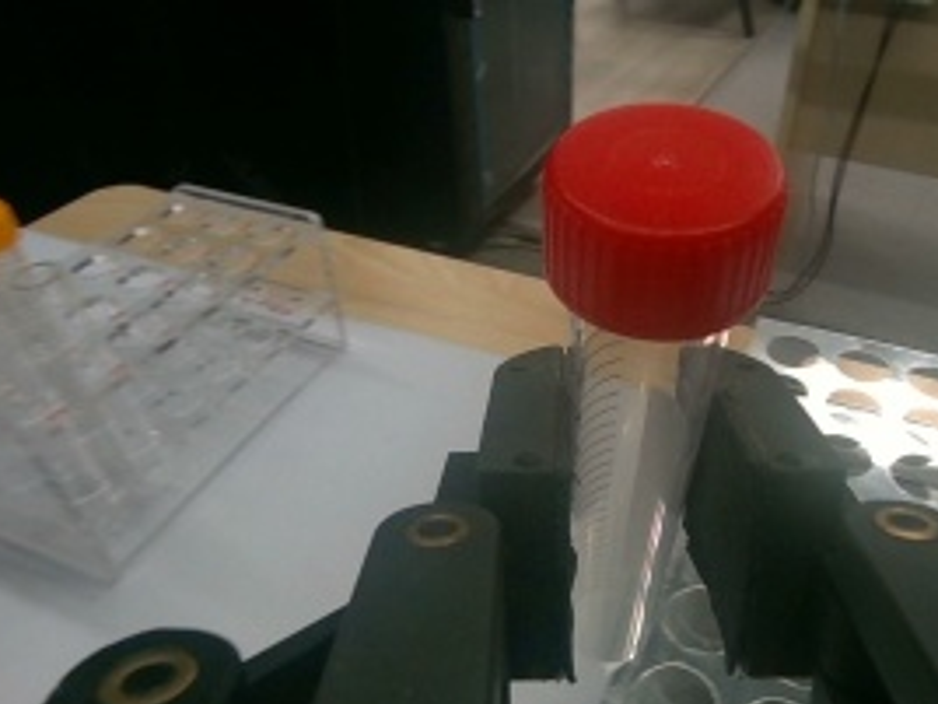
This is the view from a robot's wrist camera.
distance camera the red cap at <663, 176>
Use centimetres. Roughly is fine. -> 6 centimetres
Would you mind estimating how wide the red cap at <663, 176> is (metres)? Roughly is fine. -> 0.02 metres
